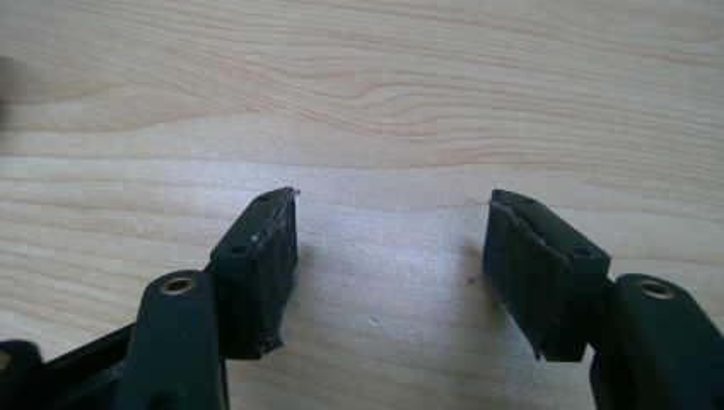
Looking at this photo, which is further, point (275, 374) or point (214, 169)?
point (214, 169)

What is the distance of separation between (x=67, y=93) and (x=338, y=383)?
0.476 ft

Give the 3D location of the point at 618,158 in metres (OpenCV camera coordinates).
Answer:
(0.089, -0.016, 0.127)

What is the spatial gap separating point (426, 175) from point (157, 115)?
3.89 inches

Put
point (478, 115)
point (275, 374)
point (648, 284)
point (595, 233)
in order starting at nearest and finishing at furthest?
point (648, 284)
point (275, 374)
point (595, 233)
point (478, 115)

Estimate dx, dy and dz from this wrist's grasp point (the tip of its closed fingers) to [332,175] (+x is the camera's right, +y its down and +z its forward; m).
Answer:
(-0.018, -0.016, 0.010)

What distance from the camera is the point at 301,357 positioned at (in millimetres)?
95

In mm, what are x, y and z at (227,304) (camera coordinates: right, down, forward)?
(-24, 18, 67)

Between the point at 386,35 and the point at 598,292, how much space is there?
0.131 metres

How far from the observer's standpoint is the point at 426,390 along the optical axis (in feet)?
0.302

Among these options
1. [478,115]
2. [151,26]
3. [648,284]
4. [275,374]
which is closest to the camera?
[648,284]

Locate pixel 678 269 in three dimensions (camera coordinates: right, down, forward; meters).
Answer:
(0.093, 0.019, 0.108)

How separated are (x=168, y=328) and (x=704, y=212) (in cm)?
15.2

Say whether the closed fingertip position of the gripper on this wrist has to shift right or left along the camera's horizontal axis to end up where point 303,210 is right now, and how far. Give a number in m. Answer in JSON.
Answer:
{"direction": "left", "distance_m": 0.027}

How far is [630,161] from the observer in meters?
0.127

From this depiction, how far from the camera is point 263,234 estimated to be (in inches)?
2.80

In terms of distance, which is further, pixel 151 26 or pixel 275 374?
pixel 151 26

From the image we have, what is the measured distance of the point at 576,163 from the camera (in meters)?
0.126

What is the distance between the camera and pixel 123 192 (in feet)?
0.389

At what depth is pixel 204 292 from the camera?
0.061 metres

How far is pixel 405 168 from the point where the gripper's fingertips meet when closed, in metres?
0.023

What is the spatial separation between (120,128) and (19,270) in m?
0.054

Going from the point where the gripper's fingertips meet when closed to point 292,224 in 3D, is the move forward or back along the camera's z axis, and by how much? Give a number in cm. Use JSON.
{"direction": "back", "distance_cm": 2.2}

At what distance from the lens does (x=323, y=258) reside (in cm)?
10.8

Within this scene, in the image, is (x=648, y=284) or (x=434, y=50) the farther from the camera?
(x=434, y=50)

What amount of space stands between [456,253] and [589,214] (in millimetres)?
46

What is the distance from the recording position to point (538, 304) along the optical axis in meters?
0.073
